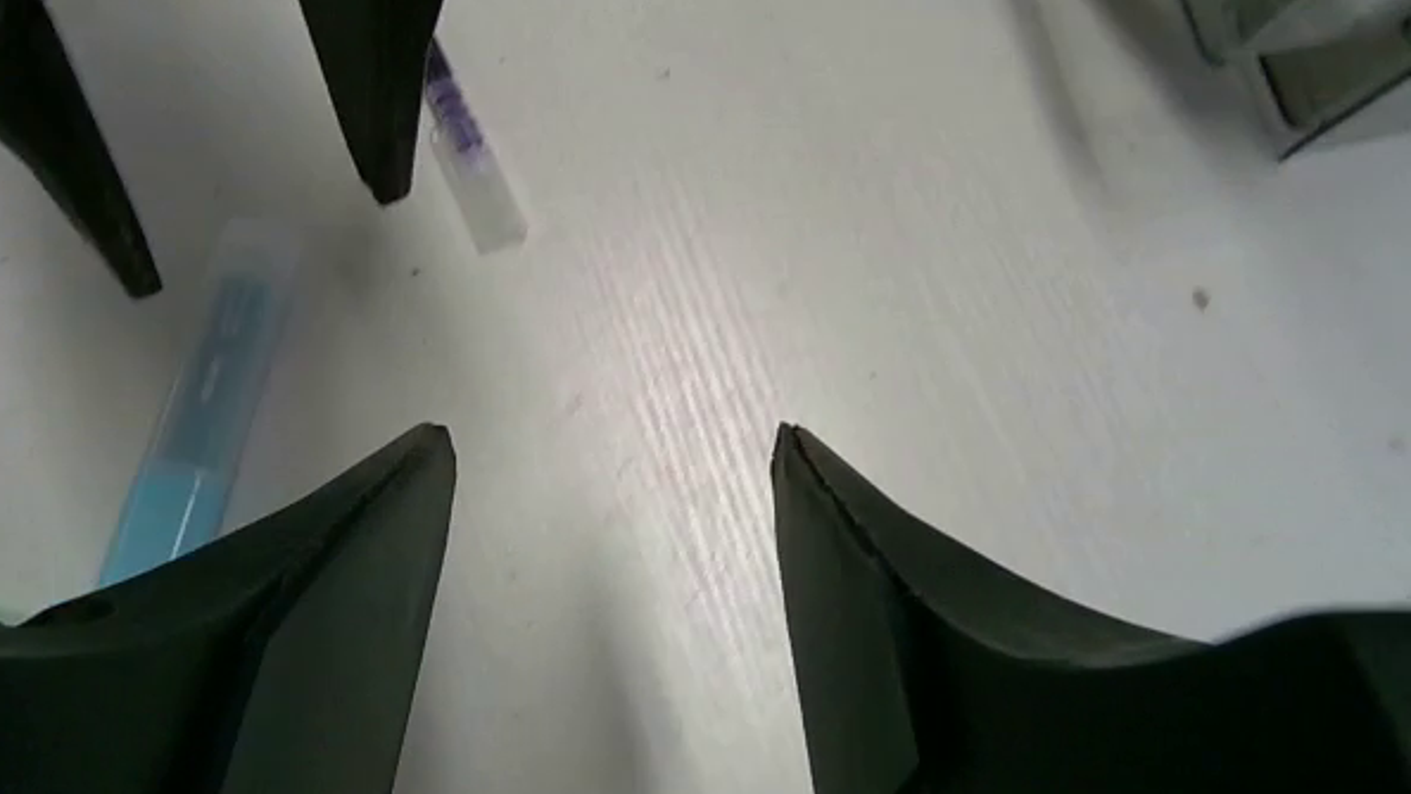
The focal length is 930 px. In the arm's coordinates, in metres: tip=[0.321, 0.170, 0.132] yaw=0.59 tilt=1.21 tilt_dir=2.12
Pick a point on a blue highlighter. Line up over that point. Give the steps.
Blue highlighter: pixel (179, 498)
Where the gripper would land: (587, 537)
Error right in the image ≈ -0.107 m
Error up in the image ≈ 0.005 m
Image right, in the arm's axes = (cos(yaw), sin(yaw)) = (cos(0.59), sin(0.59)) = (0.831, 0.556)
Image up, in the arm's axes = (-sin(yaw), cos(yaw)) = (-0.556, 0.831)
Move = error right × image right + error up × image up = -0.107 × (0.831, 0.556) + 0.005 × (-0.556, 0.831) = (-0.092, -0.055) m
Goal = tip + move = (0.321, 0.170) + (-0.092, -0.055) = (0.229, 0.115) m
Distance to move = √((-0.092)² + (-0.055)²) = 0.107 m
Lined up to begin with (within 0.02 m)? 0.107 ≥ 0.02, so no
